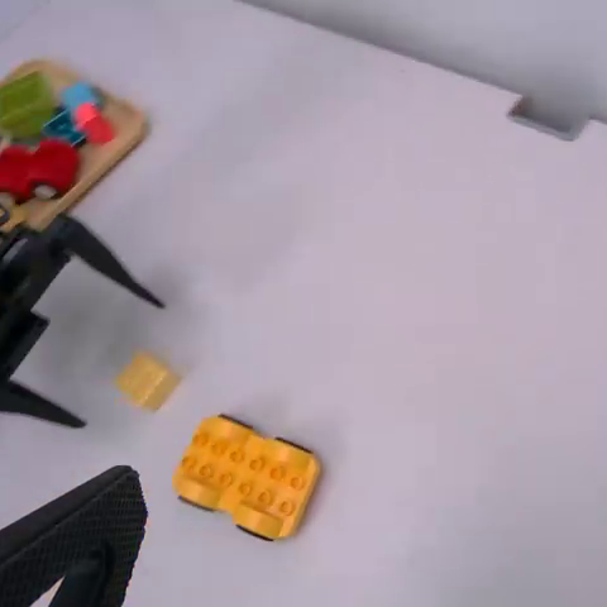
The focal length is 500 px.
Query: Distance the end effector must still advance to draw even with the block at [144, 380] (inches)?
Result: 9.7 inches
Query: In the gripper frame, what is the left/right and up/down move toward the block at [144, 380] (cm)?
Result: 17.9 centimeters to the left / 14.1 centimeters down
